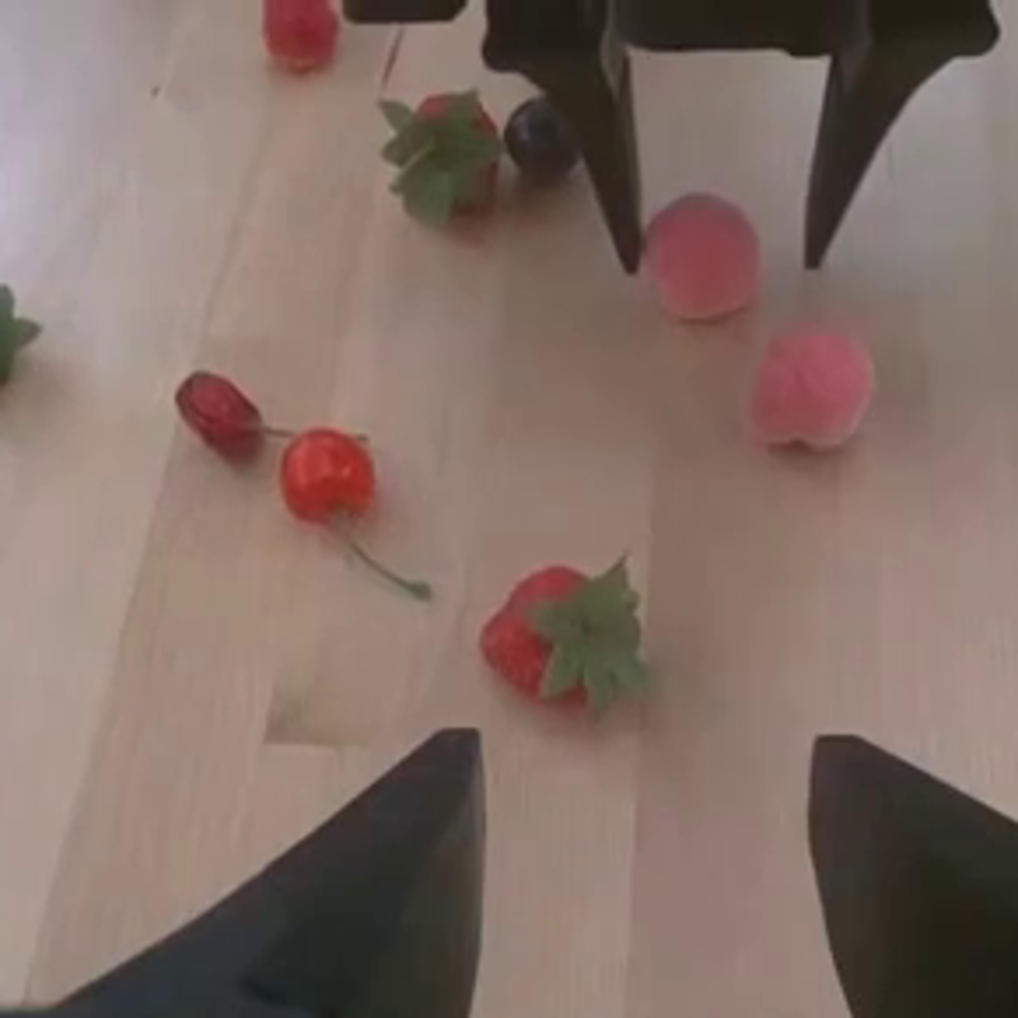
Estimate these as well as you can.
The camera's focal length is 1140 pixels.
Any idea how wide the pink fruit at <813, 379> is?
2.8 centimeters.
